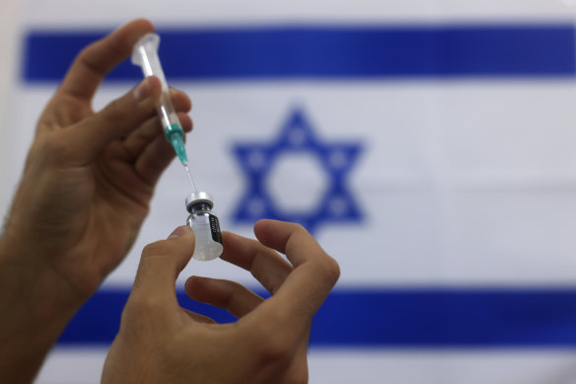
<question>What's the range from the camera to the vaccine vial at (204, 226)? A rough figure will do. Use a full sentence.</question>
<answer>The vaccine vial at (204, 226) appears at a camera distance of 34cm.</answer>
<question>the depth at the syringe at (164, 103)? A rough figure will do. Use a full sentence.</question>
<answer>In this image, the depth of the syringe at (164, 103) is roughly 42cm.</answer>
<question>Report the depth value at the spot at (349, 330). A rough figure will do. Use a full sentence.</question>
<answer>Seen from the camera, the spot at (349, 330) lies at a depth of 57cm.</answer>
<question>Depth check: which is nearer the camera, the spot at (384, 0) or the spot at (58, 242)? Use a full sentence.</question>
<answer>Checking the spot at (384, 0) against the spot at (58, 242), the one with less depth is the spot at (58, 242).</answer>
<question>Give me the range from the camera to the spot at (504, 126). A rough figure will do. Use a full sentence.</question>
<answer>Looking through the camera, the spot at (504, 126) is about 59cm away.</answer>
